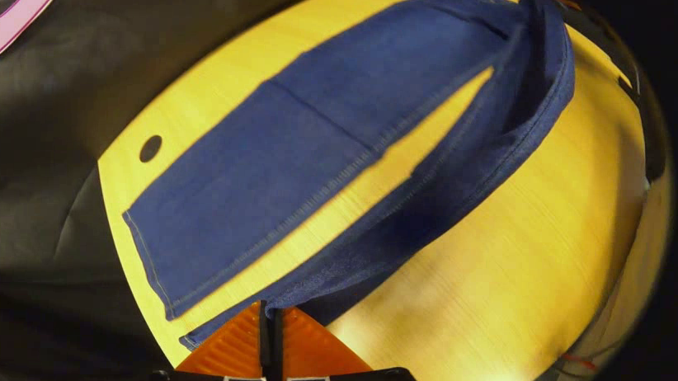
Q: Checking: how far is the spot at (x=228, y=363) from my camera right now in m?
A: 0.071
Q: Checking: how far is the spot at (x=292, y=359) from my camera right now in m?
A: 0.080
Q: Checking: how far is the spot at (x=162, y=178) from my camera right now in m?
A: 0.316
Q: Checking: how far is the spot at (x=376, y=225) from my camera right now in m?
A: 0.239
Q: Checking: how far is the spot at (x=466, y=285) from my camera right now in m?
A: 0.201
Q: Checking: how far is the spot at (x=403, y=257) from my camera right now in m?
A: 0.221
